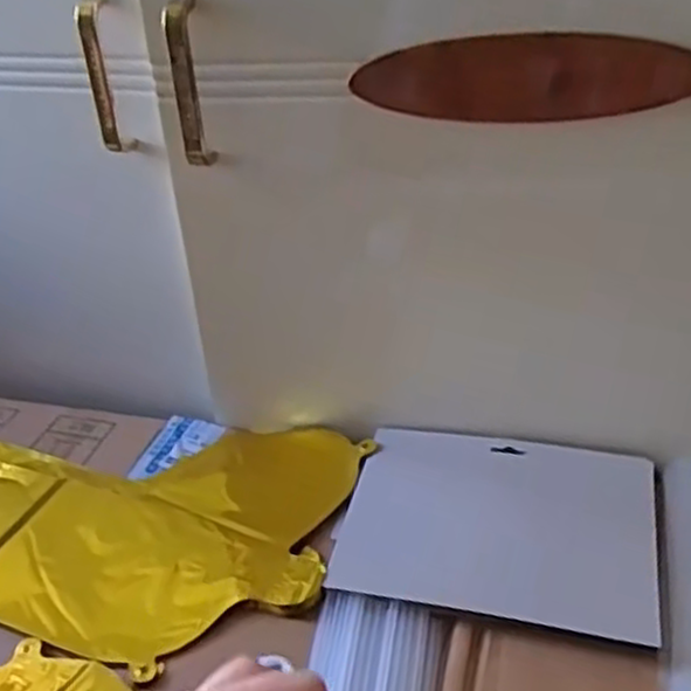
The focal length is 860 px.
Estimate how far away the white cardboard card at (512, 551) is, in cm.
56.5
